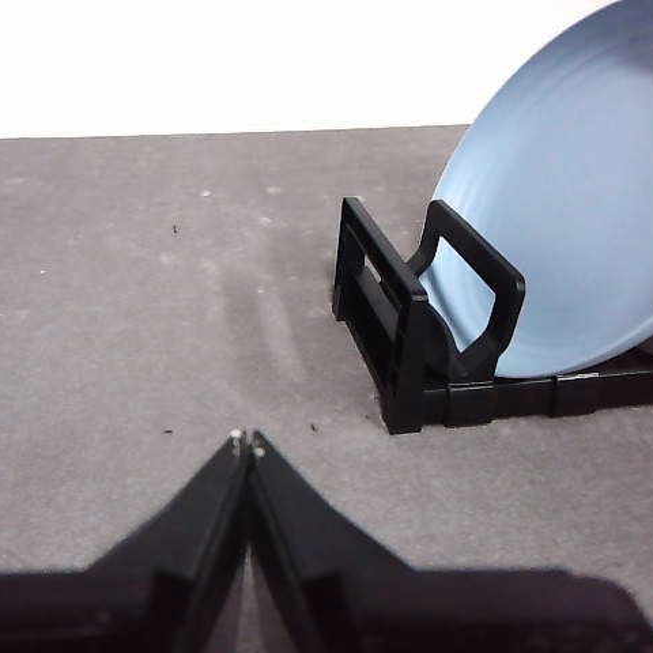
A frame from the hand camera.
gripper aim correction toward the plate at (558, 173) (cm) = 17 to the right / 3 up
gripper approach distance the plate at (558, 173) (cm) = 24
